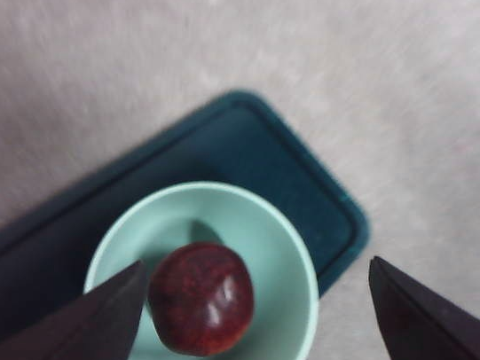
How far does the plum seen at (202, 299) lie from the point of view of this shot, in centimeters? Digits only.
20

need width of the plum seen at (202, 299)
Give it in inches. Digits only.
2

